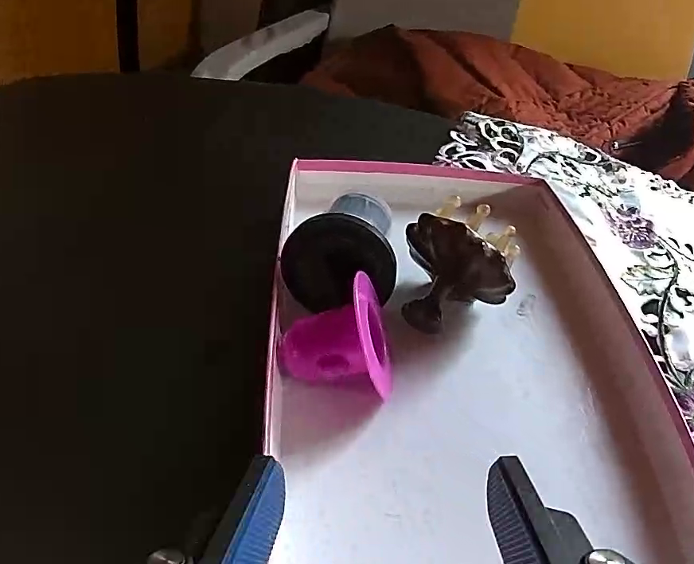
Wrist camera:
Compute the depth of the magenta cup at pixel (339, 346) in camera coordinates.
Roughly 205 millimeters
Let me know whether the point at (431, 440) is farther from the camera than 100 millimeters.
Yep
Given 800 millimeters, is the point at (249, 140) nearer the camera than that?
Yep
Is the gap between the camera and the point at (575, 417) smaller than 400 millimeters?
Yep
Would you say the point at (85, 389) sits under 100 millimeters away from the camera?
Nope
